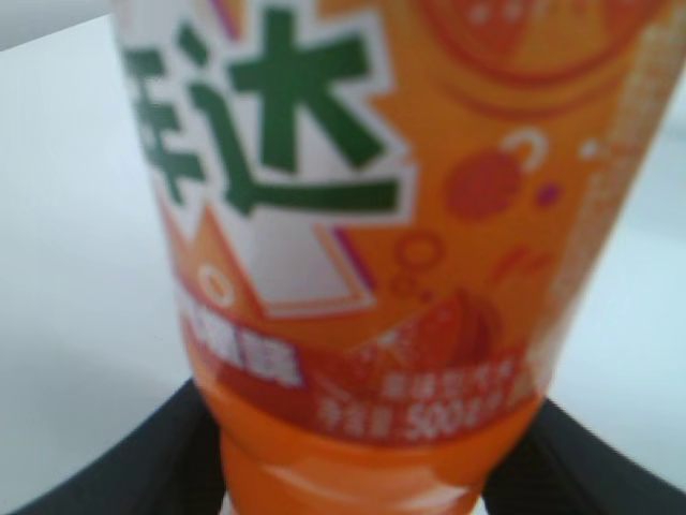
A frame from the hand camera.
Query: Camera distance of point [34, 443]?
[A] 16.2 cm [B] 71.9 cm [C] 34.1 cm [D] 151.3 cm
Result: A
Query: Compute the depth of point [98, 246] in camera coordinates.
[A] 7.8 cm [B] 4.5 cm [C] 13.5 cm [D] 23.5 cm
Result: D
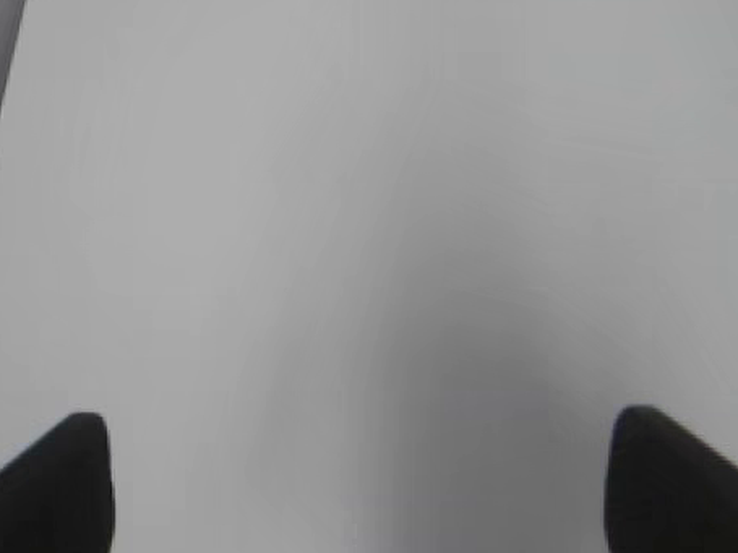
Query: Camera distance of point [171, 346]?
[A] 17.5 cm [B] 33.2 cm [C] 62.9 cm
Result: B
Query: Compute the depth of point [656, 326] in camera coordinates.
[A] 28.4 cm [B] 44.0 cm
Result: A
